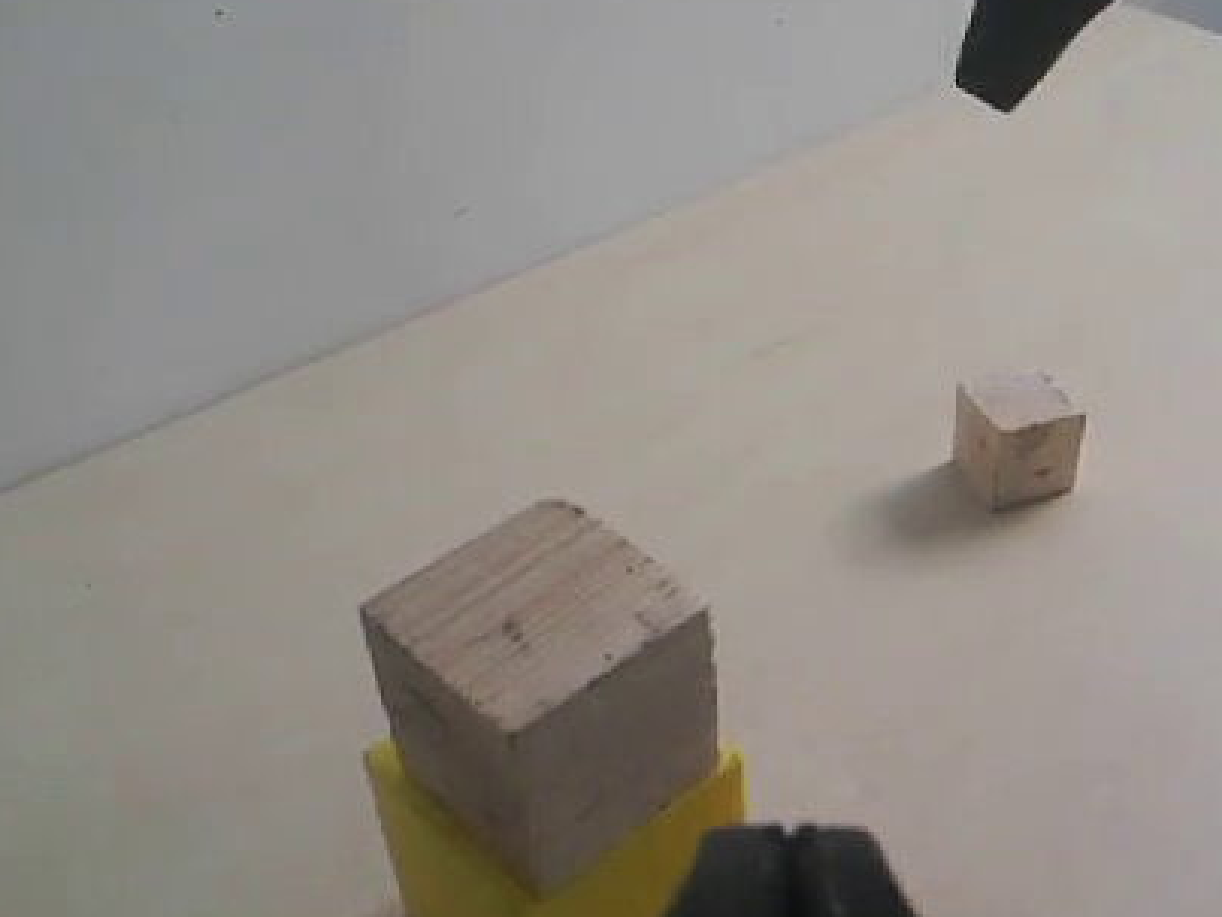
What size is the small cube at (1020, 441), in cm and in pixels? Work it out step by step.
Real span ~ 5.3 cm
Endpoints: (1020, 376), (1020, 503)
Span in the image = 503 - 376 = 127 px
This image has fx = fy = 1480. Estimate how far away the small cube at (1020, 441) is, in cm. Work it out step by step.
Depth = focal length * real span / span in the image = 1480 * 5.3 / 127 = 61.8 cm
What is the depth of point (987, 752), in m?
0.517
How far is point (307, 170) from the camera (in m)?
0.678
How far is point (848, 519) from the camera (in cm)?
62.0
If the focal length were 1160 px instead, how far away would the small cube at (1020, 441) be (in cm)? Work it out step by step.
Depth = focal length * real span / span in the image = 1160 * 5.3 / 127 = 48.4 cm
